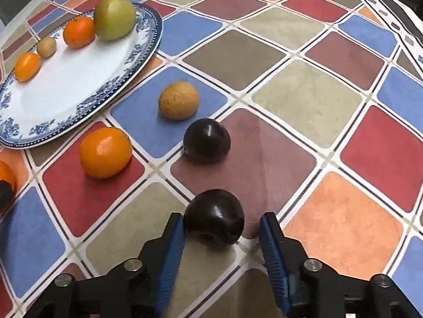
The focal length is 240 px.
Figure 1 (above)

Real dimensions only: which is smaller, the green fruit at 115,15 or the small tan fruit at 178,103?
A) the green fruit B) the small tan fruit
B

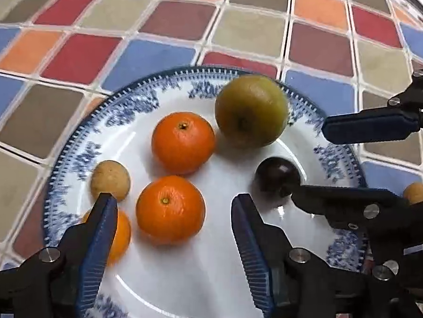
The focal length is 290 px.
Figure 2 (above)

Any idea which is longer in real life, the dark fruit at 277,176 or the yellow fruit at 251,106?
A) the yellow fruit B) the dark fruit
A

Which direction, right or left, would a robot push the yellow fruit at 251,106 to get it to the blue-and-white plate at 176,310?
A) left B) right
A

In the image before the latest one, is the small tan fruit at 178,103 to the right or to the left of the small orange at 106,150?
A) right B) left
A

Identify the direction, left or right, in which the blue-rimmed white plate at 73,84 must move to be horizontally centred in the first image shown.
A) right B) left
A

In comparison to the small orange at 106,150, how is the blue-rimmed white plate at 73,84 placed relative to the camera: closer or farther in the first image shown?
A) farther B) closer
A

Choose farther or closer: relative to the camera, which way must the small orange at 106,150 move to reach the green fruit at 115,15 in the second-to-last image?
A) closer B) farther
B

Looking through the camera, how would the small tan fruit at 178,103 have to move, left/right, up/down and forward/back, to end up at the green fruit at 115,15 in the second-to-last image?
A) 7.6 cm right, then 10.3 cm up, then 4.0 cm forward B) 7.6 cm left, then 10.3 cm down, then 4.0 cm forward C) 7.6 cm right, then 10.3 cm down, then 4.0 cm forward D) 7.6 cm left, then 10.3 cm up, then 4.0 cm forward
D

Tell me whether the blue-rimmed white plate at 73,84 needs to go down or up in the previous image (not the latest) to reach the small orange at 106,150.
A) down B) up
A

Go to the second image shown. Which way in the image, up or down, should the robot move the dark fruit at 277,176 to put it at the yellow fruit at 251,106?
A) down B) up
B

